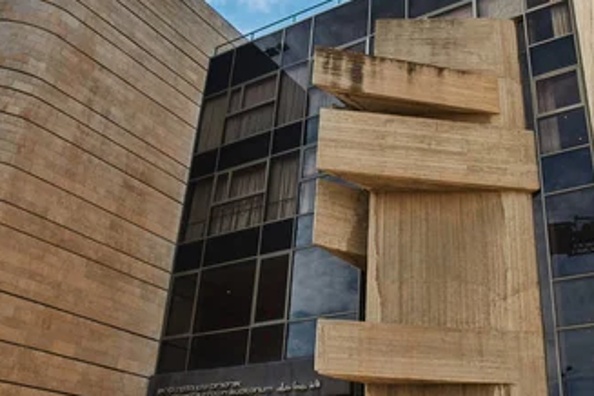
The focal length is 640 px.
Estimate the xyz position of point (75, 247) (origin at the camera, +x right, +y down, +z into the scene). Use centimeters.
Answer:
(-628, 143, 1941)

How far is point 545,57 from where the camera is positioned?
16.3 metres

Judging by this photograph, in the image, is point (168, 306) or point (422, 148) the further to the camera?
point (168, 306)

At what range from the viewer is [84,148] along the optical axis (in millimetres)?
20250

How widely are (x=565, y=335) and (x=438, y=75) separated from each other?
6805 millimetres

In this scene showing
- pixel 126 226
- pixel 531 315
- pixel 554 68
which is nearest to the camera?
pixel 531 315

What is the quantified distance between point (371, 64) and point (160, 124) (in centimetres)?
986

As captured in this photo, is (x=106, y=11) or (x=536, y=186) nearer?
(x=536, y=186)

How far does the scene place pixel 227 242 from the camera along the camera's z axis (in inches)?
834

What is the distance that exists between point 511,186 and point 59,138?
13.0m

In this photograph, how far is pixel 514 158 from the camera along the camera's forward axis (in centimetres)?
1447

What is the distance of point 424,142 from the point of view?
14546mm

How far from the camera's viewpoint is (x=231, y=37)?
26.9 meters

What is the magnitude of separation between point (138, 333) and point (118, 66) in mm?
8632

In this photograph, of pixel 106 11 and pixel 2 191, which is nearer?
pixel 2 191

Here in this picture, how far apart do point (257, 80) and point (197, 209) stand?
5.12 meters

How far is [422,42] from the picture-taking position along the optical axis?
1650 cm

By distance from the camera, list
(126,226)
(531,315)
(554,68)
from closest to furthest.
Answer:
1. (531,315)
2. (554,68)
3. (126,226)

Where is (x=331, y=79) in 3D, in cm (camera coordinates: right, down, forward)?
(86, -287, 1532)

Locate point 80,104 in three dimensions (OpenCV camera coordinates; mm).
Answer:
(-6461, -2853, 20440)

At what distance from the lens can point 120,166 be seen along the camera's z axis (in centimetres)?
2115

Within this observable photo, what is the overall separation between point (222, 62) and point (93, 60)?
5.37 m

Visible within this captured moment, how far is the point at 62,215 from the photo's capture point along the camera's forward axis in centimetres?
1929
